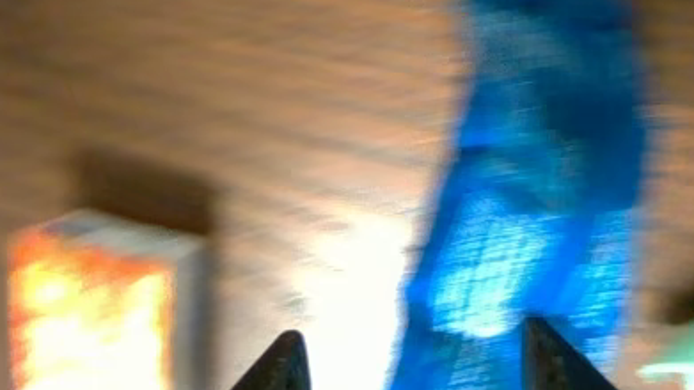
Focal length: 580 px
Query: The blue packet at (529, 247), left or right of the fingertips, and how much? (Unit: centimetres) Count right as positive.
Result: +2.9
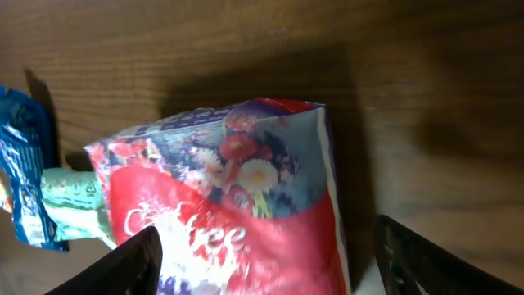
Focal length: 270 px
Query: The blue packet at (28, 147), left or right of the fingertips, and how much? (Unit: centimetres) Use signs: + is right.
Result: -22.0
